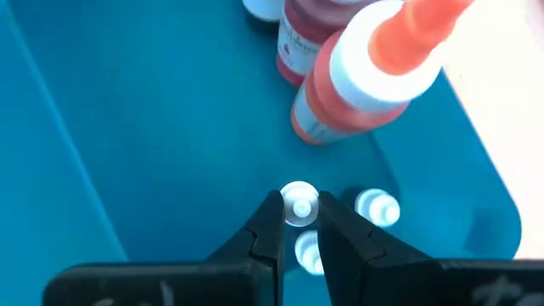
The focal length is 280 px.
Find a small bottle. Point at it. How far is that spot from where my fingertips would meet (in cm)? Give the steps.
Where the fingertips would meet: at (299, 201), depth ≈ 10.9 cm
Small bottle: at (378, 63), depth ≈ 6.9 cm
Forward = object depth - fingertip depth = 6.9 - 10.9 = -4.0 cm
Right of the fingertips ≈ 1.6 cm
Down from the fingertips ≈ -4.2 cm
Total distance = sqrt(forward^2 + right^2 + down^2) = sqrt((-4.0)^2 + 1.6^2 + (-4.2)^2) = 6.0 cm
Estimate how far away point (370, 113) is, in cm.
8.5
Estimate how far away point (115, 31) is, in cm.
17.1
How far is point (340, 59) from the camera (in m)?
0.074
